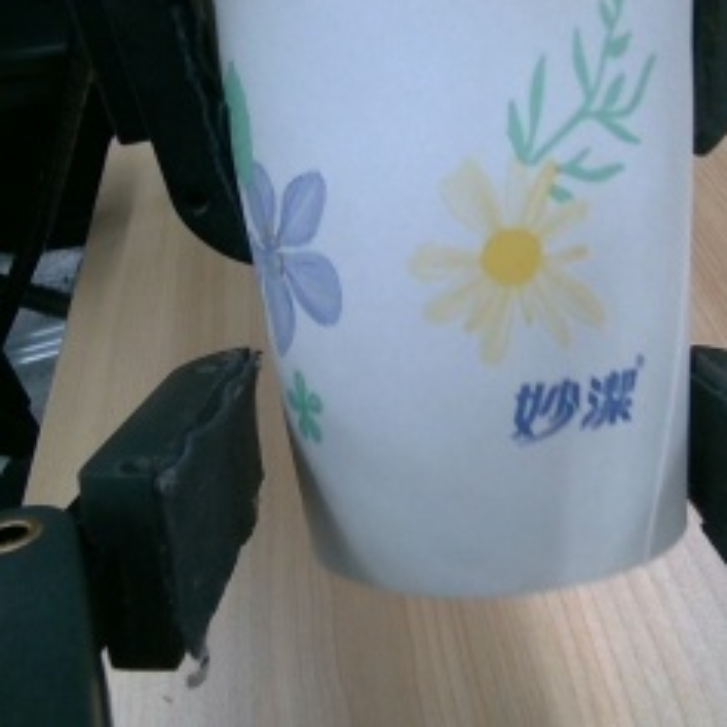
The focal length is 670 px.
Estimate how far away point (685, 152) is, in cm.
7.9
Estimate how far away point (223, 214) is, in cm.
9.1
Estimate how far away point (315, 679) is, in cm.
19.1
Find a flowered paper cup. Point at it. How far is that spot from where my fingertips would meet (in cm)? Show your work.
Where the fingertips would meet: at (467, 396), depth ≈ 11.2 cm
Flowered paper cup: at (463, 118), depth ≈ 6.8 cm
Ahead = object depth − fingertip depth = 6.8 − 11.2 = -4.4 cm
Right of the fingertips ≈ -0.4 cm
Down from the fingertips ≈ -3.1 cm
Distance = √(ahead² + right² + down²) = √((-4.4)² + (-0.4)² + (-3.1)²) = 5.4 cm
